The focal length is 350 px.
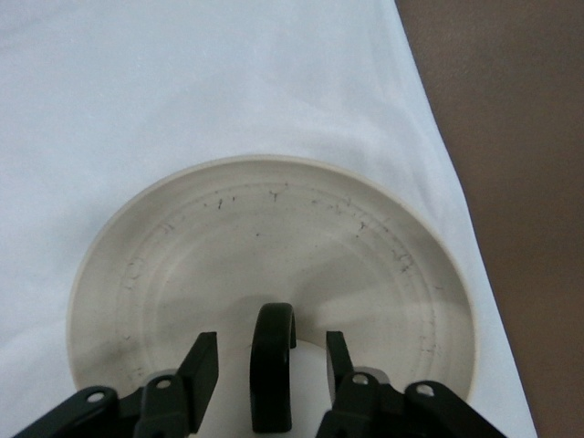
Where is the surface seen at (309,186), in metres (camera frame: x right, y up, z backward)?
(0.008, 0.018, -0.188)

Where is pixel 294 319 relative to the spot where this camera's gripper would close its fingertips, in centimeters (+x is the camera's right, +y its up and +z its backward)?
(1.1, 0.3, -3.7)

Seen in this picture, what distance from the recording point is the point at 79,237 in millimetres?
207

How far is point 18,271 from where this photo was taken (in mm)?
214

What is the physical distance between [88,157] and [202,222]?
0.243 feet

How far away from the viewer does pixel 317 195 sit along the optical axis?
0.188m

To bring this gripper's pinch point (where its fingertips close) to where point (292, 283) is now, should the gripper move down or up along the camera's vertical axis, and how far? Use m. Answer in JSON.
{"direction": "up", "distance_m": 0.024}

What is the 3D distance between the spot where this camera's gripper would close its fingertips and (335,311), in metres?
0.053

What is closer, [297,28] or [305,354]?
[297,28]

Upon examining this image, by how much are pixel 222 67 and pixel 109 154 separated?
0.261 ft

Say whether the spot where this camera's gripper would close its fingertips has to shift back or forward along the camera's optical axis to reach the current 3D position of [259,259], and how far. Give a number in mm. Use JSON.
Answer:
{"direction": "forward", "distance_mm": 35}

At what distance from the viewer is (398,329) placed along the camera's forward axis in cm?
20.3

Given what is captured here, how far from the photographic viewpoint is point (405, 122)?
183mm

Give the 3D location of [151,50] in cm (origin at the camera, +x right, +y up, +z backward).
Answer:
(-7.4, 8.9, -18.3)

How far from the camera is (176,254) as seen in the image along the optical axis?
0.657ft

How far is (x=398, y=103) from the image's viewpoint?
0.596 ft

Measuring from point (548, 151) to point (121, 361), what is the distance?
0.898 ft

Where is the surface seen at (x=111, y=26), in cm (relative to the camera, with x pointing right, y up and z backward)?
(-9.5, 10.0, -18.1)

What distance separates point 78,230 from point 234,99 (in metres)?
0.120

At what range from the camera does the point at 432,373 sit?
204mm

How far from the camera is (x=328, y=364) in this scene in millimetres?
143

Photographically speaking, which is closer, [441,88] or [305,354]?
[441,88]

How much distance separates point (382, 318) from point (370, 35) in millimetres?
152

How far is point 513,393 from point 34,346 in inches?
11.91
